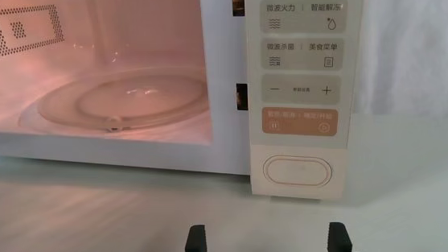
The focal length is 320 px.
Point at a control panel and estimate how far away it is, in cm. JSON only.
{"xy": [297, 173], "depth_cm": 27.0}
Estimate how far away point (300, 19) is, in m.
0.216
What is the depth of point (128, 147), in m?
0.317
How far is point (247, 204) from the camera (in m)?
0.295
